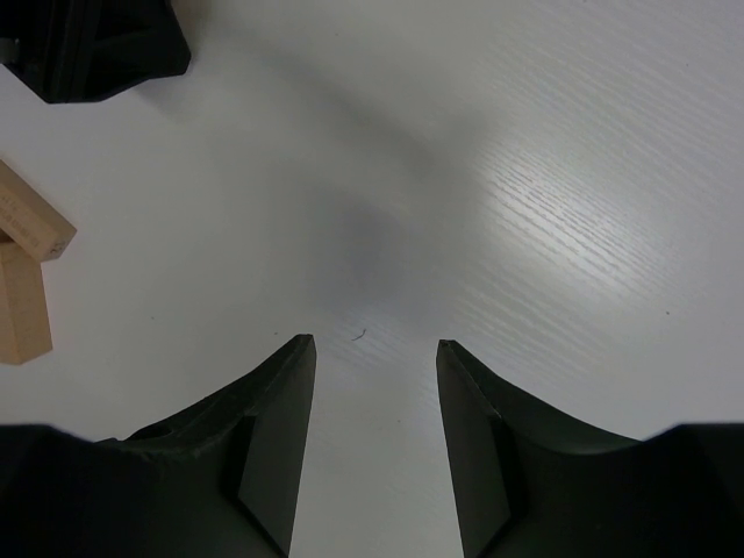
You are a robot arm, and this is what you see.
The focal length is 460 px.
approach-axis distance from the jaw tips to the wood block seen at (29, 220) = 11.9 centimeters
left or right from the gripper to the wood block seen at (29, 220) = Left
